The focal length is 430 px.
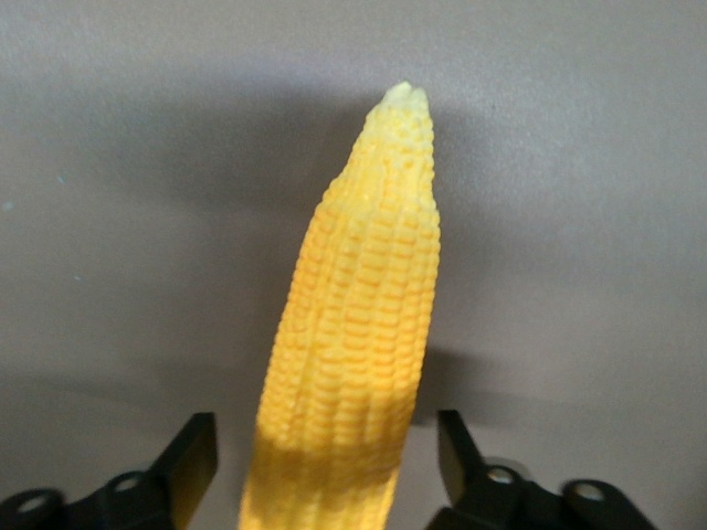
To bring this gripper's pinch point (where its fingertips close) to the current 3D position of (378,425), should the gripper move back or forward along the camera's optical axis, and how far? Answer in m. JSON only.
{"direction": "back", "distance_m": 0.043}

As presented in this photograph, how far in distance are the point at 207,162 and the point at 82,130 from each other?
4.3 cm

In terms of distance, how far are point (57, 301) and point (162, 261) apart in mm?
46

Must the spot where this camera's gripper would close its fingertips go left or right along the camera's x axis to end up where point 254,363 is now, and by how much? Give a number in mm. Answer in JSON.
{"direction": "left", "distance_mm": 28}

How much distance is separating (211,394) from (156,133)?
0.099m

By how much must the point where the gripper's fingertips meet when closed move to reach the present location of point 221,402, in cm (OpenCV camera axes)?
(-4.3, -0.6, 0.5)

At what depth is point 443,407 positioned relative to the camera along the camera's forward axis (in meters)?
0.164

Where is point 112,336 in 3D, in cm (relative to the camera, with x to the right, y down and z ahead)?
(-9.4, 2.7, 16.3)

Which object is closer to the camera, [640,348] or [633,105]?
[633,105]

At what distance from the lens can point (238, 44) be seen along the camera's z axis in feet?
0.434

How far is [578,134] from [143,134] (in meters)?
0.141

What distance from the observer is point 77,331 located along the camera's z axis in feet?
0.536

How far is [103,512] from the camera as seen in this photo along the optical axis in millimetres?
97

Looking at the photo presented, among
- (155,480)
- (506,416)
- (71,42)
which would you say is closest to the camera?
(155,480)

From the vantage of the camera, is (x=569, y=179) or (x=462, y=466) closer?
(x=462, y=466)

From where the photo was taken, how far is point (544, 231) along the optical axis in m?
0.143

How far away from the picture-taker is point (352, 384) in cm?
11.6

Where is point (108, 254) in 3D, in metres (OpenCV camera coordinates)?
(-0.090, -0.004, 0.154)

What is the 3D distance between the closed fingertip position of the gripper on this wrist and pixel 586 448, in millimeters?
101

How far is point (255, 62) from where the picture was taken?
0.133m

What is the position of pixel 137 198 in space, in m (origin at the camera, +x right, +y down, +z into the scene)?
(-0.076, -0.024, 0.148)

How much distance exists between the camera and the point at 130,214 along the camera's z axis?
5.88 inches

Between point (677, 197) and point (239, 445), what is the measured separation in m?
0.183

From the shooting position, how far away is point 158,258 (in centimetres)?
15.3

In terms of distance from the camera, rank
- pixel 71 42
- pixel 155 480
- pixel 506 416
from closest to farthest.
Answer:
pixel 155 480 → pixel 71 42 → pixel 506 416

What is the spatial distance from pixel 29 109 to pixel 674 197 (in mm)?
215
